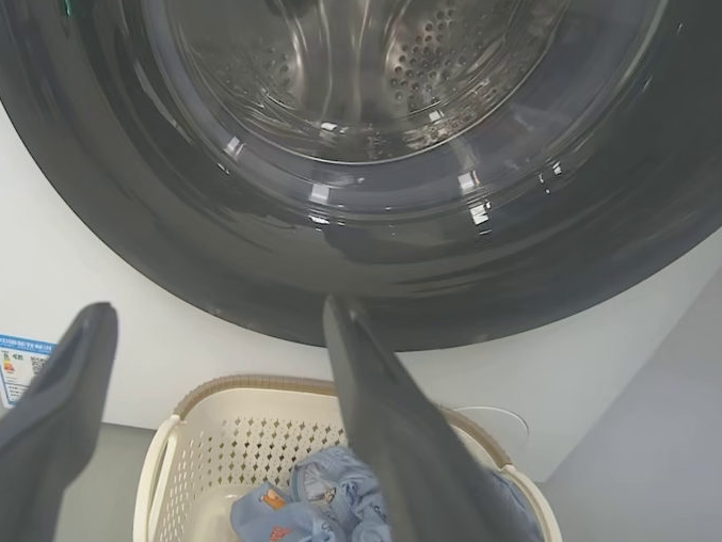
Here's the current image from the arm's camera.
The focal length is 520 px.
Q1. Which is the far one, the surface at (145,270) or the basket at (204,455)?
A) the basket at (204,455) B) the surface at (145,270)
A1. A)

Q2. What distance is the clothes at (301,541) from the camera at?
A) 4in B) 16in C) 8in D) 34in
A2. B)

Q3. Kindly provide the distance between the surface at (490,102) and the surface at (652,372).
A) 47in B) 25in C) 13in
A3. B)

